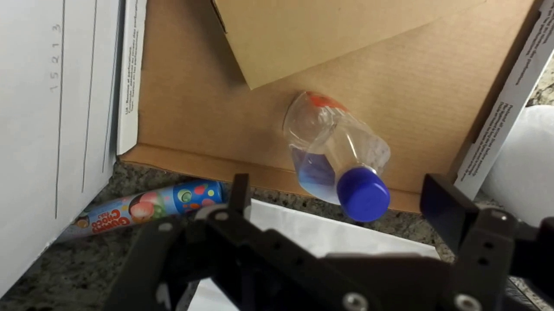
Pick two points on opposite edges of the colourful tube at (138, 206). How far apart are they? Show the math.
Real size ≈ 3.2 cm
Edge pixels: (135, 194), (142, 222)
Apparent size = √((142 - 135)² + (222 - 194)²) = 29 px
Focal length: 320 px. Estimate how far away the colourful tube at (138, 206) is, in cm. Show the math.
Depth = focal length × real size / apparent size = 320 × 3.2 / 29 = 35.3 cm
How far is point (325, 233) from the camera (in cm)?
33.5
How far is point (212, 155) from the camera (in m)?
0.366
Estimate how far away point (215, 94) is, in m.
0.339
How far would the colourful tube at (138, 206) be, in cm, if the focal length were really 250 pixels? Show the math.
Depth = focal length × real size / apparent size = 250 × 3.2 / 29 = 27.6 cm
